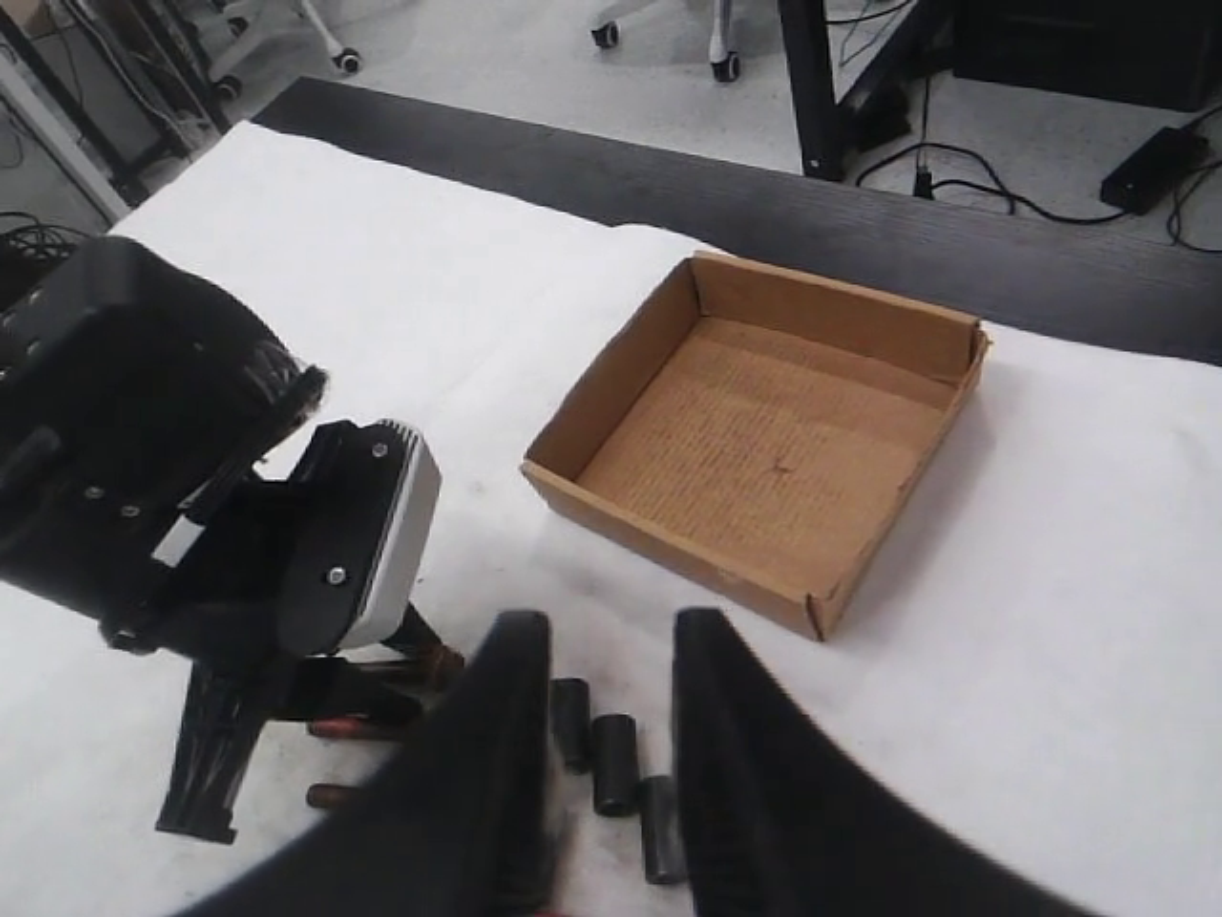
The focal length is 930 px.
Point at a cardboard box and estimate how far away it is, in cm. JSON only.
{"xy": [749, 438], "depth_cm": 45.3}
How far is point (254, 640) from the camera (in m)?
0.29
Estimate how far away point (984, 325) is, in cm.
46.0
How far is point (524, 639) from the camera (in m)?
0.10
